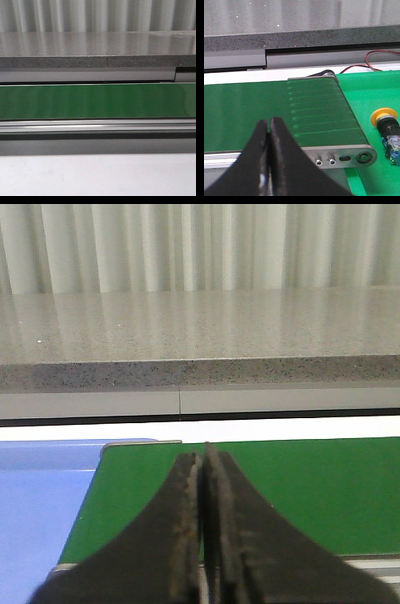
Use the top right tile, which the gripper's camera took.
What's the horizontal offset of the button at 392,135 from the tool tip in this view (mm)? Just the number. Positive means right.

159

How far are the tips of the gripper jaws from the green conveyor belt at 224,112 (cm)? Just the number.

22.2

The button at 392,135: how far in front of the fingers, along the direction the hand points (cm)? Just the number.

17.7

